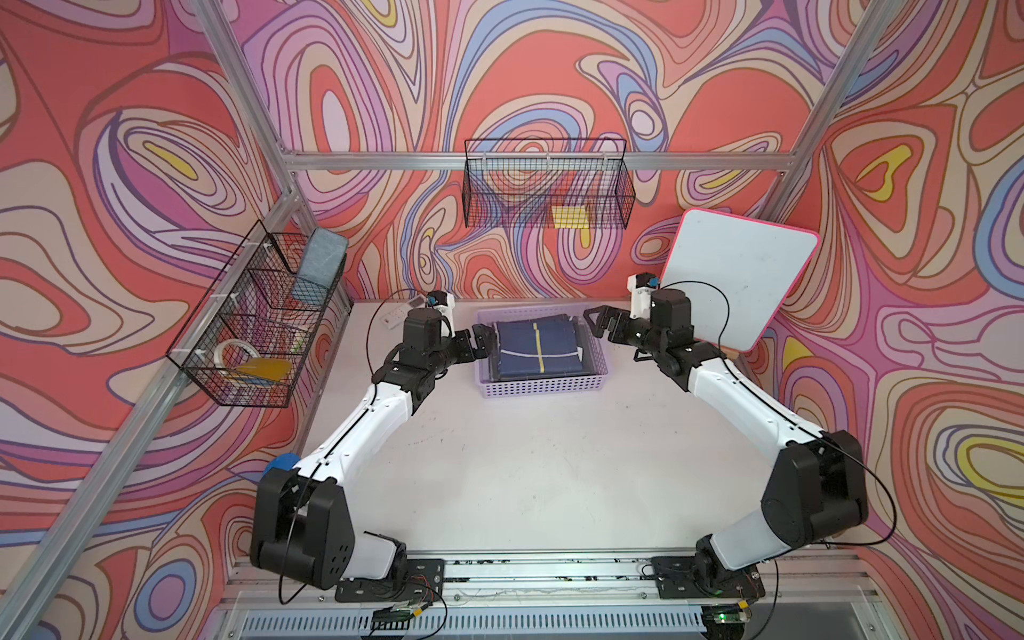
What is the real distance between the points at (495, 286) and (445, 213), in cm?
28.0
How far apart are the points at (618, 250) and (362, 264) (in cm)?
75.6
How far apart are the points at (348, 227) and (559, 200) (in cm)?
57.6
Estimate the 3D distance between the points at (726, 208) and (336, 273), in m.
0.977
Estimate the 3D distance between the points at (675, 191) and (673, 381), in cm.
58.5
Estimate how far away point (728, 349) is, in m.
1.036
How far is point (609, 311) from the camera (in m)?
0.761
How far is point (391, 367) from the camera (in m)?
0.618
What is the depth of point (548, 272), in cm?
119.6
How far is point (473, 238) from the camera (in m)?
1.103
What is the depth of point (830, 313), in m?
0.826
